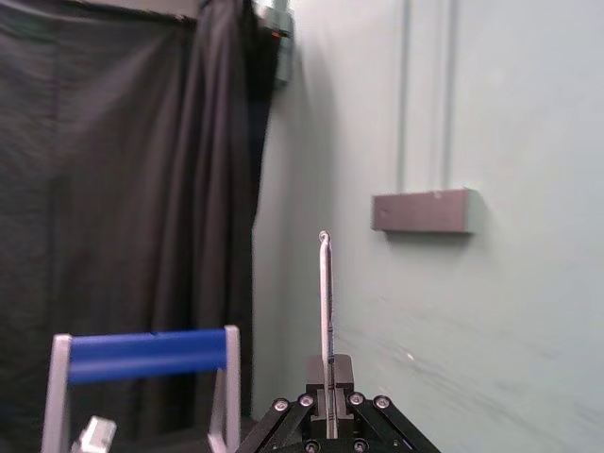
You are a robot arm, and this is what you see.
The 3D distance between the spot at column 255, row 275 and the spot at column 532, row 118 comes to 1.194 m.
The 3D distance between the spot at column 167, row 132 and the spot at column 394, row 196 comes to 0.792 m.
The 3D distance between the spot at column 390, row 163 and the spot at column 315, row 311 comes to 0.529 m.
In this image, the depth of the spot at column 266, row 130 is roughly 1.248 m.
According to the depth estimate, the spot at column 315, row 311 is 1.189 m from the camera.
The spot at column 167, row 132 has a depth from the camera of 1.224 m.
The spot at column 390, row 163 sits 0.932 m from the camera.
